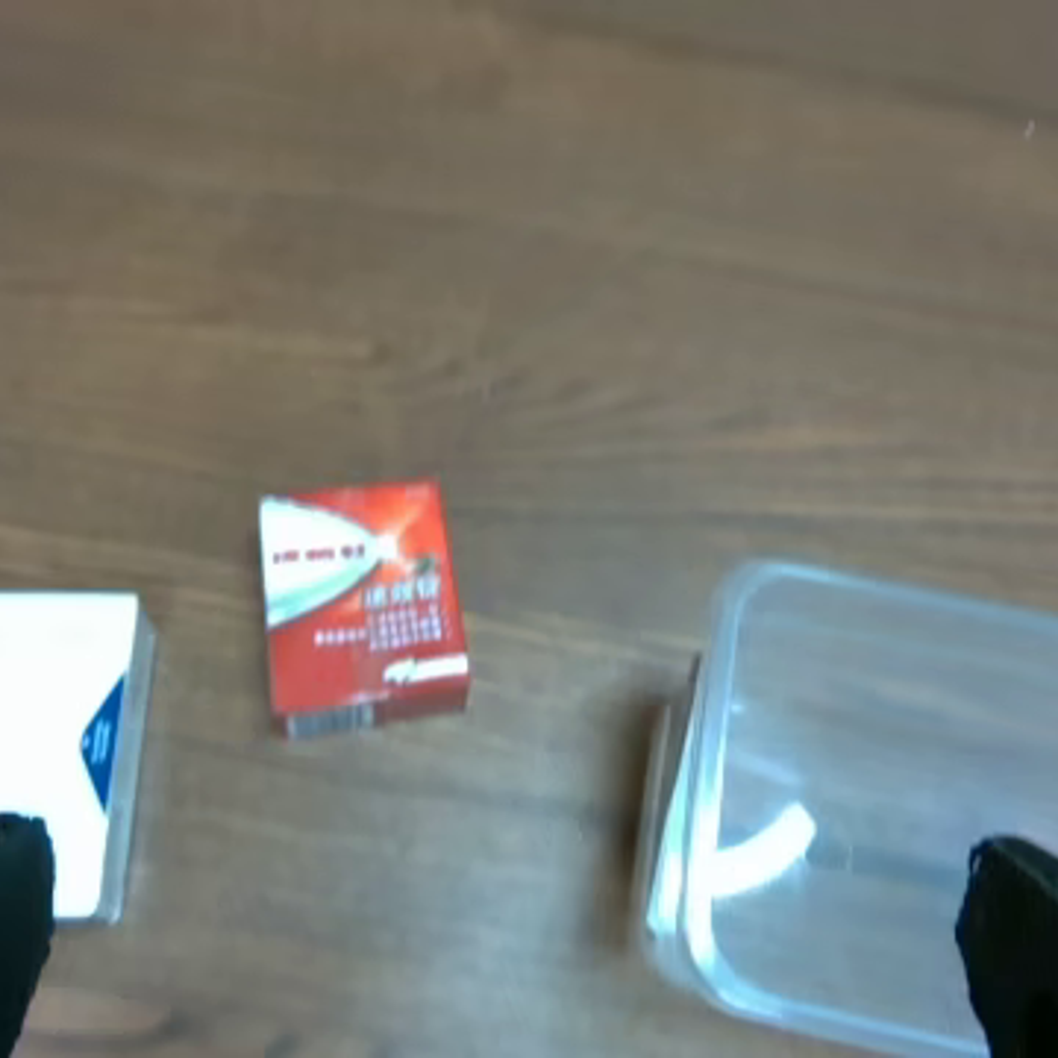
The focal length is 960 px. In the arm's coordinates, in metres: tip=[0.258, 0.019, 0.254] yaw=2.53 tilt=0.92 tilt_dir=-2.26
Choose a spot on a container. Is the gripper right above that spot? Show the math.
Container: at (915, 721)
Spot straight below the gripper: (414, 962)
Error right in the picture ~ 0.192 m
Error up in the picture ~ 0.090 m
Picture right, in the arm's axes = (cos(yaw), sin(yaw)) = (cos(2.53), sin(2.53)) = (-0.819, 0.574)
Picture up, in the arm's axes = (-sin(yaw), cos(yaw)) = (-0.574, -0.819)
Move = error right * picture right + error up * picture up = 0.192 * (-0.819, 0.574) + 0.090 * (-0.574, -0.819) = (-0.209, 0.036) m
Goal = tip + move = (0.258, 0.019) + (-0.209, 0.036) = (0.049, 0.055) m
Length of the move = sqrt((-0.209)**2 + 0.036**2) = 0.212 m
Lined up (within 0.02 m)? 0.212 >= 0.02, so no
